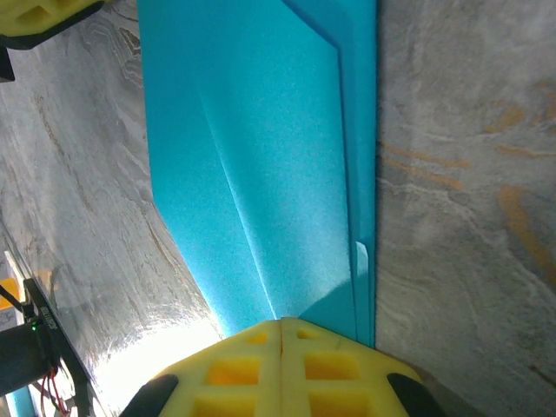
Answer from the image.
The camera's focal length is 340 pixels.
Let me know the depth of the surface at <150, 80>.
12.2 centimeters
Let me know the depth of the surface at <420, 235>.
6.4 centimeters
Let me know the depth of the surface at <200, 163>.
10.9 centimeters
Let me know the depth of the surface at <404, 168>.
6.4 centimeters
